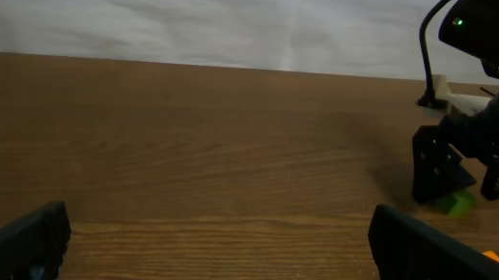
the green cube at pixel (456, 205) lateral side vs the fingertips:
Right
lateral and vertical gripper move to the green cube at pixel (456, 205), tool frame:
Right 0.27 metres, then down 0.18 metres
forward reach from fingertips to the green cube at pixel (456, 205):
0.20 metres
